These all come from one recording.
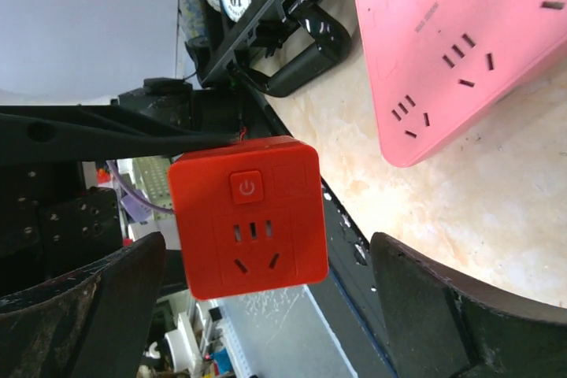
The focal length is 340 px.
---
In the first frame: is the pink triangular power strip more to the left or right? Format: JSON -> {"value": "right"}
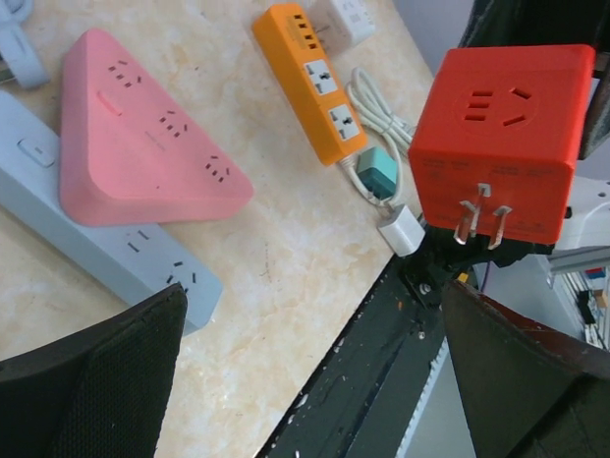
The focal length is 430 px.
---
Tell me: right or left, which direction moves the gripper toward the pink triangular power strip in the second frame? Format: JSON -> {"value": "left"}
